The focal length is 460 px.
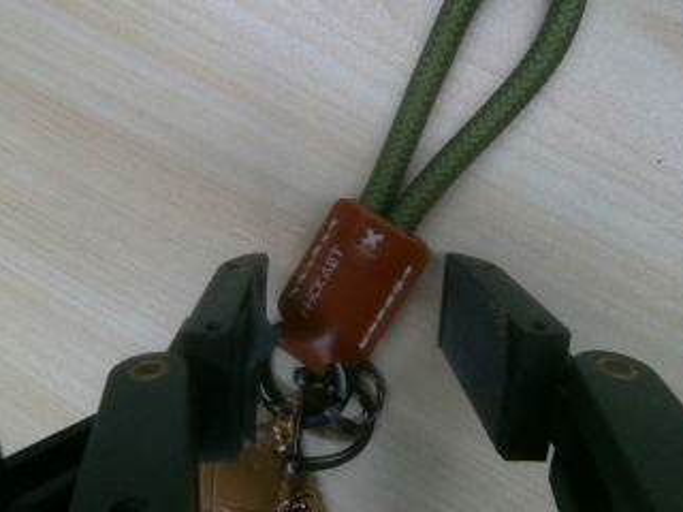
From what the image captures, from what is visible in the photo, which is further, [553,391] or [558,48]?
[558,48]

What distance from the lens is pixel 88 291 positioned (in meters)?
0.129

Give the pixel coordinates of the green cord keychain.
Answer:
(487,129)

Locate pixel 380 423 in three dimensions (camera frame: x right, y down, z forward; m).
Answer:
(0.010, 0.044, 0.122)

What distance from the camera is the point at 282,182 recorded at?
11.5 cm

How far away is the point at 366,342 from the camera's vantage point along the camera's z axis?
0.109 metres

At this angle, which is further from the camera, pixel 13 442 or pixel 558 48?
pixel 13 442

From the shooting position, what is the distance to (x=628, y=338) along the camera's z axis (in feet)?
0.353

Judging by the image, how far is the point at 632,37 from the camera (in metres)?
0.098

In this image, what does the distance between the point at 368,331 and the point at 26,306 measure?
10.5cm

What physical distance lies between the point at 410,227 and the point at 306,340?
0.036 metres

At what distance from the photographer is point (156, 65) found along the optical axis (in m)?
0.115

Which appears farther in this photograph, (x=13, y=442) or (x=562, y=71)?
(x=13, y=442)

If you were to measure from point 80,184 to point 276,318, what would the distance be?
0.067 metres

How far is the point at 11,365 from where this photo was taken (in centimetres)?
13.9

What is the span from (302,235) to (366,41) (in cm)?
4.8

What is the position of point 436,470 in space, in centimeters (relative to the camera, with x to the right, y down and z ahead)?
(2.4, 5.6, 12.1)

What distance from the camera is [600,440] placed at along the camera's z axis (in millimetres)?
59
